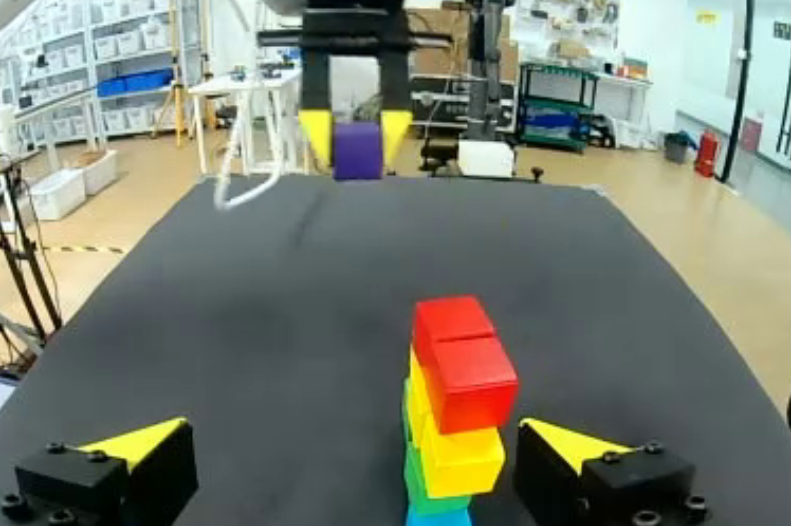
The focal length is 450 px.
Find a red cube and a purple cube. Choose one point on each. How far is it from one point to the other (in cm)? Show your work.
Red cube: at (472, 379), depth ≈ 17.3 cm
Purple cube: at (354, 138), depth ≈ 25.7 cm
Offset in the image plane ≈ 13.2 cm
Depth offset = 25.7 - 17.3 = 8.4 cm
Total distance = √(offset in the image plane² + depth offset²) = √(13.2² + 8.4²) = 15.6 cm
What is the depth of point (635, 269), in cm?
46.9
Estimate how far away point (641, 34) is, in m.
3.627
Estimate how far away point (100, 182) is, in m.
2.839
